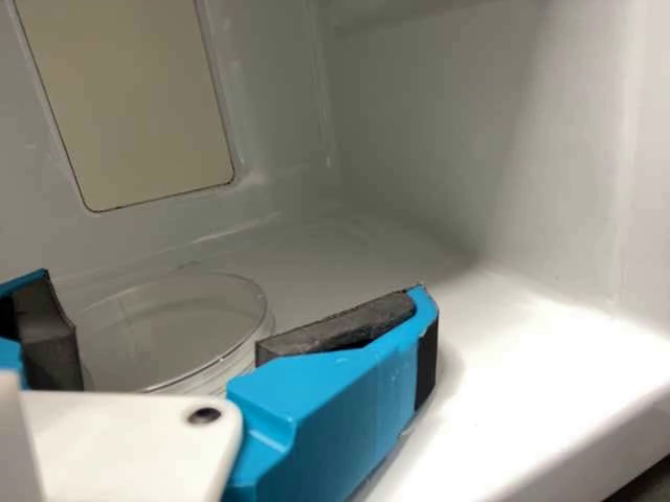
<question>What's the range from the camera to the point at 418,224? No need to be exact.</question>
<answer>23 centimeters</answer>
